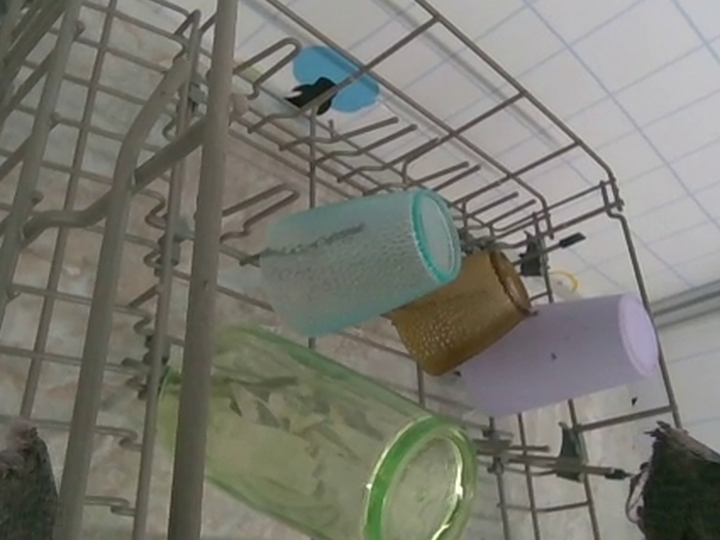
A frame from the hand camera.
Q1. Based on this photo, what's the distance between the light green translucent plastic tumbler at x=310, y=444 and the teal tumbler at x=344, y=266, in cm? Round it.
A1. About 12 centimeters.

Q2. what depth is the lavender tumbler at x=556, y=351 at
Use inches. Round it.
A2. About 19 inches.

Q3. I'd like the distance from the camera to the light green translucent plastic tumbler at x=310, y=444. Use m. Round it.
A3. About 0.27 meters.

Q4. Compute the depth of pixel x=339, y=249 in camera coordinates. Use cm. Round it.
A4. About 37 centimeters.

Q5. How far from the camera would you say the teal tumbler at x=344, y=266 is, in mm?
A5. About 366 millimeters.

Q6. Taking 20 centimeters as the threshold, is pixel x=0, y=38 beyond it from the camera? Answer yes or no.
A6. Yes.

